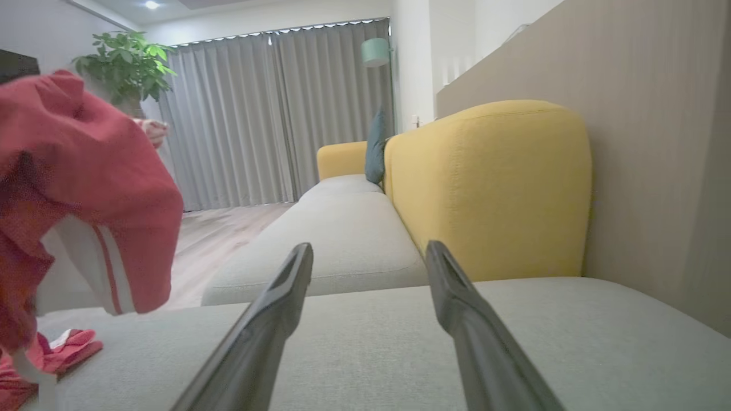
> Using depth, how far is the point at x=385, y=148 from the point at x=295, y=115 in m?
A straight line from the point at x=385, y=148 to the point at x=295, y=115 would be 2.20 m long.
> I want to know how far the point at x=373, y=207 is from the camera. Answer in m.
The range from the camera to the point at x=373, y=207 is 1.24 m.
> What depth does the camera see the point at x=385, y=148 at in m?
The camera's distance to the point at x=385, y=148 comes out to 1.87 m.
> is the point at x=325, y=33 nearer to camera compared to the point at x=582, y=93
nope
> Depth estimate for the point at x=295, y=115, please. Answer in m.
The z-distance from the camera to the point at x=295, y=115 is 3.59 m.
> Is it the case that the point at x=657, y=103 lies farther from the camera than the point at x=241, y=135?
nope
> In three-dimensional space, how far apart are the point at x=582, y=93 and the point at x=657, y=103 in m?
Going straight from the point at x=582, y=93 to the point at x=657, y=103 covers 0.18 m.
